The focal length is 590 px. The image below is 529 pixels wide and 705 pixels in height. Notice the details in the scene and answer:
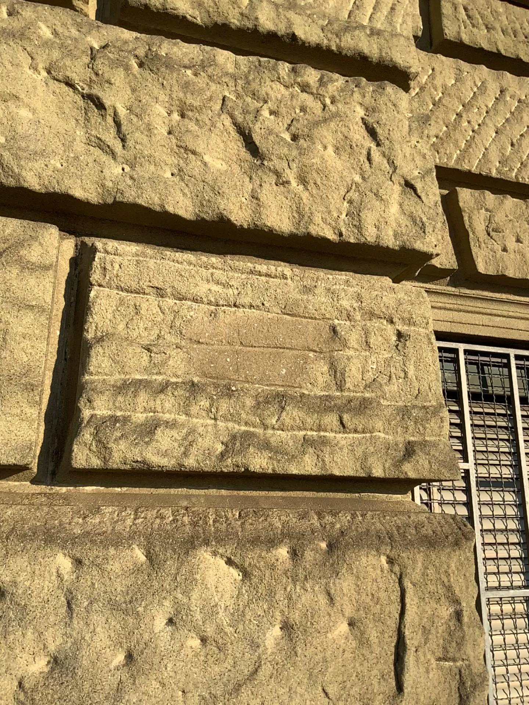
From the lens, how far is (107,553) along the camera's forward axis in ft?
3.09

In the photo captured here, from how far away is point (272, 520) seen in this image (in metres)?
1.07

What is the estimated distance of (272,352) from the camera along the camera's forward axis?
3.87ft

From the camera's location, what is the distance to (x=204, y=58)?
1.33m

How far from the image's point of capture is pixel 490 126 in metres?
2.03

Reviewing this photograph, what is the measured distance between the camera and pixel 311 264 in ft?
4.41

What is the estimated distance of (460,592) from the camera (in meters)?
1.13

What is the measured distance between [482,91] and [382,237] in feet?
3.60

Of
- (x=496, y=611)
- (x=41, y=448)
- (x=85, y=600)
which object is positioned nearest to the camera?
(x=85, y=600)

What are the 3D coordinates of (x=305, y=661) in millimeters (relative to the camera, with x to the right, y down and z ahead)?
(72, 538, 998)

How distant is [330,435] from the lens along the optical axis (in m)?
1.14

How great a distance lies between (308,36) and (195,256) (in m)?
0.66

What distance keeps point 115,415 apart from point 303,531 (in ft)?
1.29

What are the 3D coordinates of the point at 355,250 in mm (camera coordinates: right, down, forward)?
(214, -219, 1362)

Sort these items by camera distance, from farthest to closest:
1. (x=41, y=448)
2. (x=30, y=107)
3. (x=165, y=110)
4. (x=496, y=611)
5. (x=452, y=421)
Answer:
(x=452, y=421) > (x=496, y=611) > (x=165, y=110) > (x=30, y=107) > (x=41, y=448)

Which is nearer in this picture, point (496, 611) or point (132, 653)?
point (132, 653)

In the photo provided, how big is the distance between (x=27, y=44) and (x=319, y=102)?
632 millimetres

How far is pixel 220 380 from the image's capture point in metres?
1.12

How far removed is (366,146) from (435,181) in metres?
0.33

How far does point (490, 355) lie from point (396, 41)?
100 centimetres

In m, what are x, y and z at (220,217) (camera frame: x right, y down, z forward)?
(-0.09, -0.26, 1.21)

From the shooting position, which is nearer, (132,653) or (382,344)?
(132,653)

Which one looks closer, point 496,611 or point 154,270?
point 154,270
